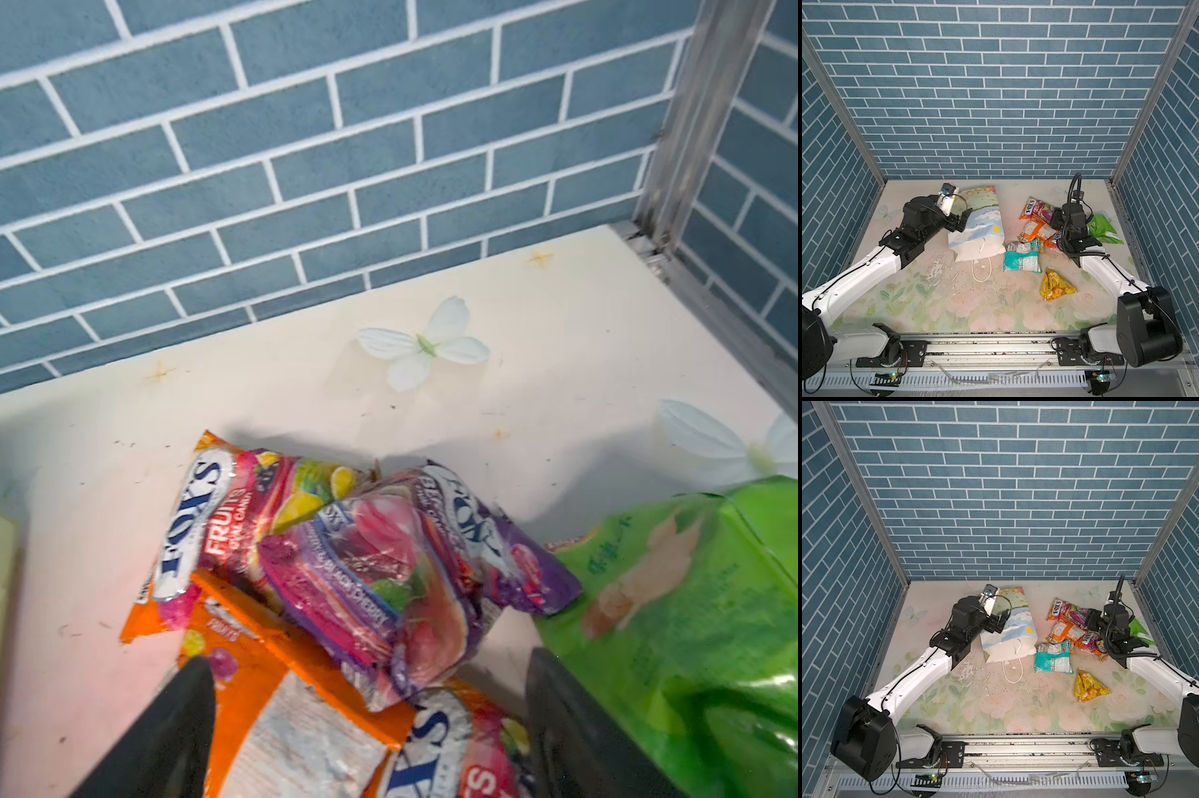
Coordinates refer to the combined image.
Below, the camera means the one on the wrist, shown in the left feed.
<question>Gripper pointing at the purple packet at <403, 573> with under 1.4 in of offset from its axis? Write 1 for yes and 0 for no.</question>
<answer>0</answer>
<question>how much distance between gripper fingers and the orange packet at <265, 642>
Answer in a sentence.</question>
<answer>I estimate 5.8 in.</answer>
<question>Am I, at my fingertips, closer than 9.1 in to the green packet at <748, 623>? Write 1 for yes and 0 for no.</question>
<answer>1</answer>
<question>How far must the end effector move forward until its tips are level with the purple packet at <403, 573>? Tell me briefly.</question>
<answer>About 3.9 in.</answer>
